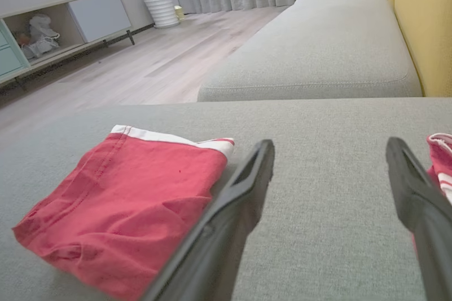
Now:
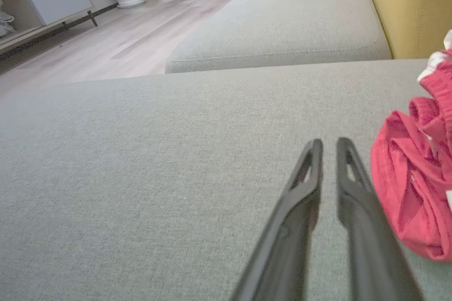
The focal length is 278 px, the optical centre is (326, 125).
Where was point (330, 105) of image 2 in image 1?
[365, 149]
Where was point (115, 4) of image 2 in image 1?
[152, 24]
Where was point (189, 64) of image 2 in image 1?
[222, 91]
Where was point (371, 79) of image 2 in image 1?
[405, 121]
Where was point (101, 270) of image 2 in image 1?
out of view
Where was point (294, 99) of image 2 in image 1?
[328, 140]
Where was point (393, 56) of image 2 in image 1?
[424, 92]
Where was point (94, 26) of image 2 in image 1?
[131, 44]
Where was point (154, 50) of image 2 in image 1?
[185, 70]
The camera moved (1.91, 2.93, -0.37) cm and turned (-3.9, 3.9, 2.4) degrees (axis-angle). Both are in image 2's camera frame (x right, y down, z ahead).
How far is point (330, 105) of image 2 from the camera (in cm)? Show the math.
Match in image 1: (365, 149)
Lens distortion: small
Without the rotation = (365, 149) rotated by (3.9, -3.9, -2.4) degrees = (346, 129)
Parallax in y = 129 - 105 = 24 px
Pixels from centre = 129 - 125 = 4 px
Depth = (focal length × move down - pixels from centre × move ahead) / parallax = (278 × 2.93 - 4 × (-0.37)) / 24 = (814.54 - (-1.48)) / 24 = 816.02 / 24 = 34.0 cm
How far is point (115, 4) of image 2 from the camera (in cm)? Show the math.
Match in image 1: (152, 24)
Lens distortion: too large to triangulate
Depth ≈ 301.3 cm
